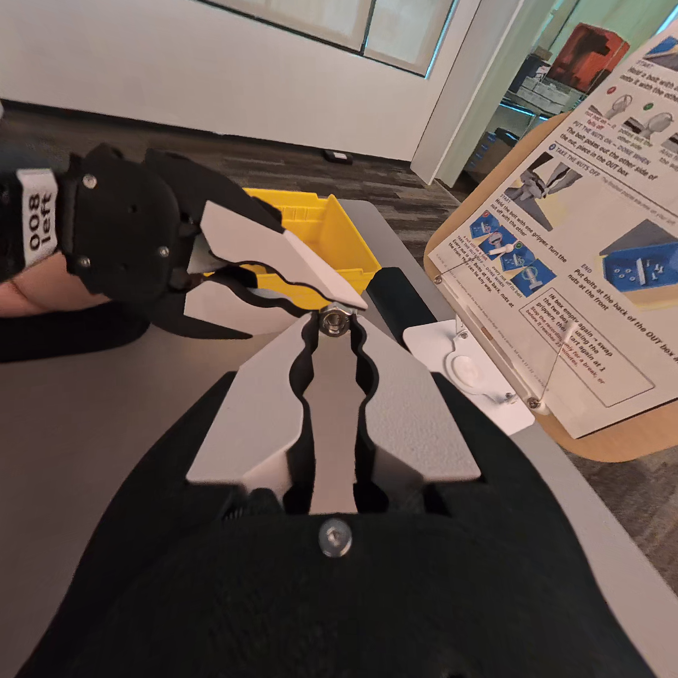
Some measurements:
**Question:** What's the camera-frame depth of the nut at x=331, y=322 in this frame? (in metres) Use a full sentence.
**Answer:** Seen from the camera, the nut at x=331, y=322 lies at a depth of 0.150 m.

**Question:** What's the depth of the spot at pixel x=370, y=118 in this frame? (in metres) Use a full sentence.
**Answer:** Seen from the camera, the spot at pixel x=370, y=118 lies at a depth of 2.746 m.

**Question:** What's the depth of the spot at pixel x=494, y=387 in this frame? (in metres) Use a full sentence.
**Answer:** Seen from the camera, the spot at pixel x=494, y=387 lies at a depth of 0.488 m.

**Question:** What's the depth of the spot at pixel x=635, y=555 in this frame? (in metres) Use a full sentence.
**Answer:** Seen from the camera, the spot at pixel x=635, y=555 lies at a depth of 0.381 m.

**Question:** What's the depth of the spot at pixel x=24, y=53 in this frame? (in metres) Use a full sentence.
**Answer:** Seen from the camera, the spot at pixel x=24, y=53 lies at a depth of 1.682 m.

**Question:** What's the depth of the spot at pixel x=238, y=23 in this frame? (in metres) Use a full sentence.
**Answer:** Seen from the camera, the spot at pixel x=238, y=23 lies at a depth of 1.935 m.

